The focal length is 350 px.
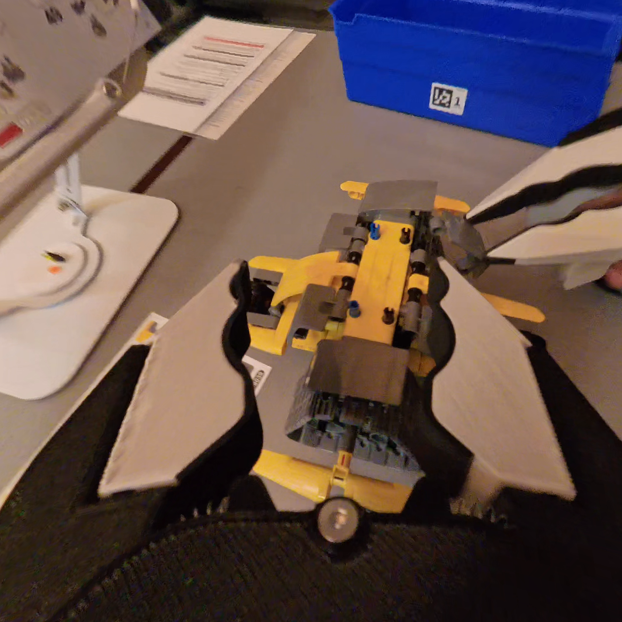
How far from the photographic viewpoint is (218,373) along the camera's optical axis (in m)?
0.085

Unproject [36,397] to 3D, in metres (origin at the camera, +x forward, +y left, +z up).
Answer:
(0.308, 0.216, -0.067)

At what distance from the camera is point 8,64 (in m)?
0.216

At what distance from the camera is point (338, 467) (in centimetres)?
16.3

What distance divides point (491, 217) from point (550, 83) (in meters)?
0.238

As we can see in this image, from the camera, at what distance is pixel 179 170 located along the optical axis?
0.429 meters

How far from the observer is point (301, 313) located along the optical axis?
0.172m

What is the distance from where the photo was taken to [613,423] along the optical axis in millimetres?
232

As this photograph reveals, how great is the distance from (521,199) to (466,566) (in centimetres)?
19.4

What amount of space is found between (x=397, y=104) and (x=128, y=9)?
0.936ft

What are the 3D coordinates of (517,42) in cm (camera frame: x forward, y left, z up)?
(29.2, -18.8, 24.5)

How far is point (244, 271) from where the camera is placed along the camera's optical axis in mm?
126

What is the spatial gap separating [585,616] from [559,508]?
16 millimetres

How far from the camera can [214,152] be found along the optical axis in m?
0.437

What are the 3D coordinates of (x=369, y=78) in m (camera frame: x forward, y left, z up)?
(0.407, -0.073, 0.282)

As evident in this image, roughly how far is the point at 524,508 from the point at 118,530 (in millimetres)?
64

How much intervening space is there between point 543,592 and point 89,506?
6.8 centimetres

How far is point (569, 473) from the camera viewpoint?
59 mm
